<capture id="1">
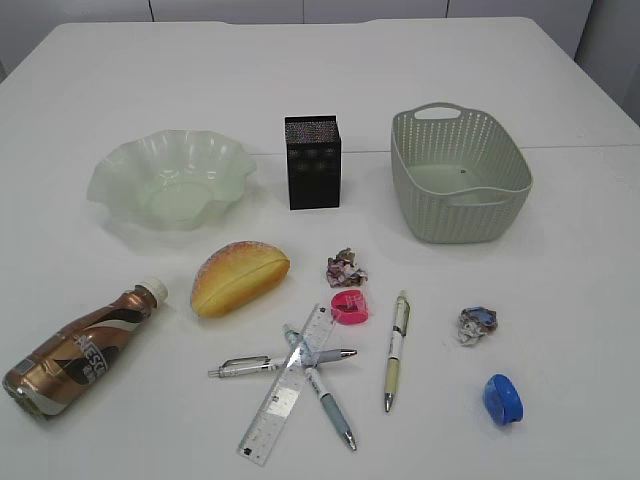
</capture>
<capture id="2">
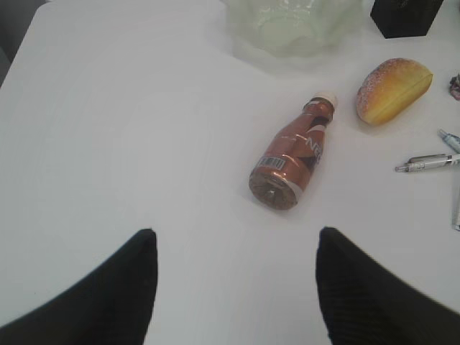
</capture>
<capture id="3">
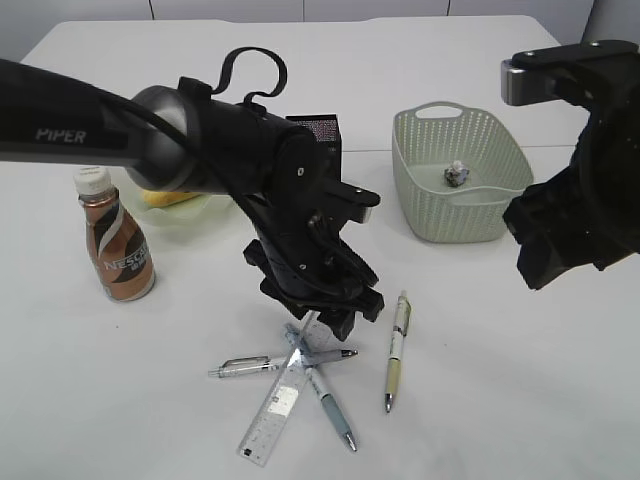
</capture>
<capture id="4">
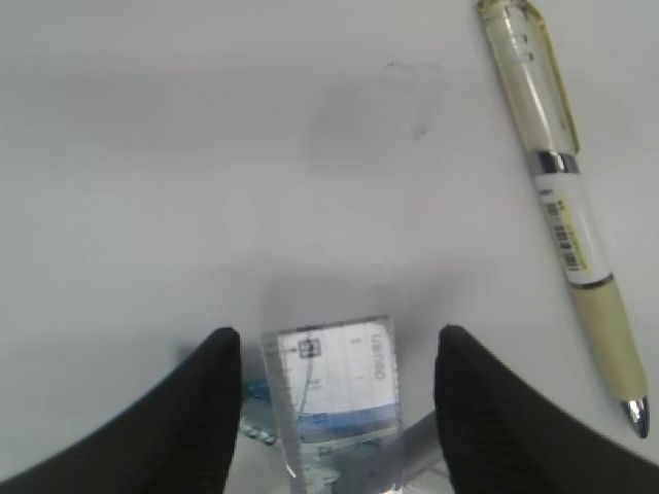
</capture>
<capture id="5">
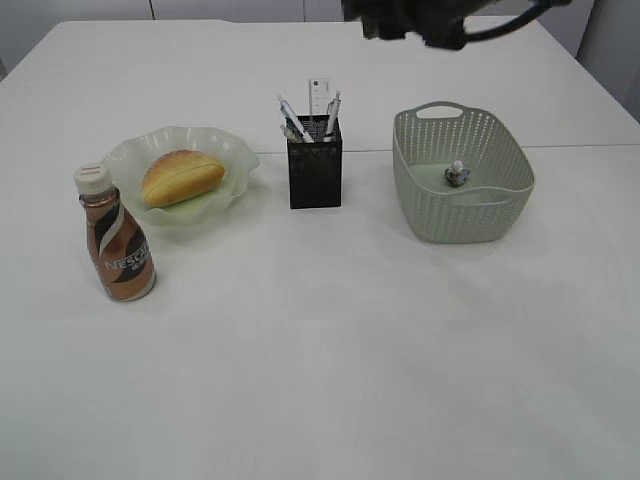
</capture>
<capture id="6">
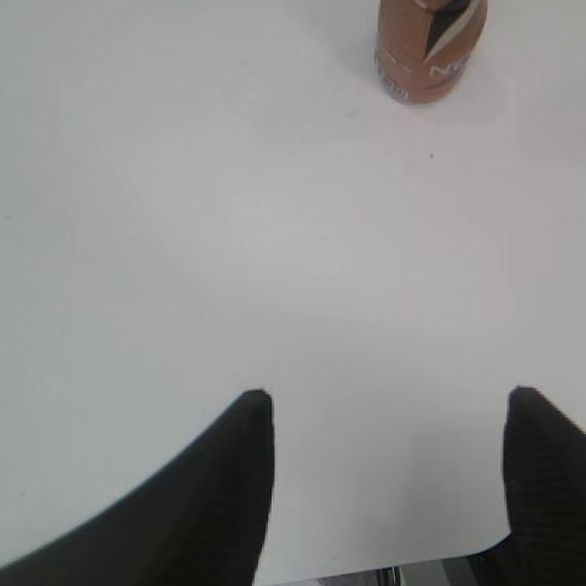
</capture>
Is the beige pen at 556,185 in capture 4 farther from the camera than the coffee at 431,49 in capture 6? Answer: No.
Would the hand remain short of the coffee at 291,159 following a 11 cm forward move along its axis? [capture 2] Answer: Yes.
